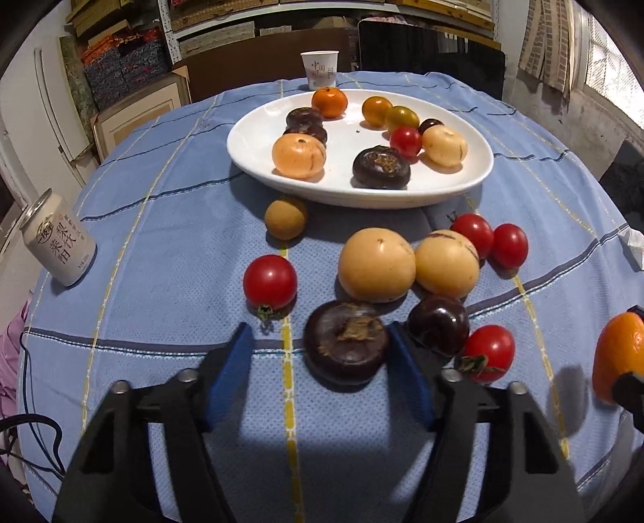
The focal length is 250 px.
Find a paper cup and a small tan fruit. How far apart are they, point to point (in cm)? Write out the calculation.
Paper cup: pixel (319, 69), depth ≈ 35.3 cm
Small tan fruit: pixel (285, 219), depth ≈ 15.0 cm
Gap in the image plane ≈ 33.4 cm
Depth gap = 35.3 − 15.0 = 20.3 cm
Total distance = √(gap in the image plane² + depth gap²) = √(33.4² + 20.3²) = 39.1 cm
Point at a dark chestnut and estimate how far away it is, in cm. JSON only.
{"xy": [346, 342], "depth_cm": 10.2}
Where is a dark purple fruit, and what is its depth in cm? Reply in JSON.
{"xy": [439, 326], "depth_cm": 9.9}
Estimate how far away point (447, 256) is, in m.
0.114
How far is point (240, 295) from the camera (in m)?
0.142
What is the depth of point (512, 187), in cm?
19.1
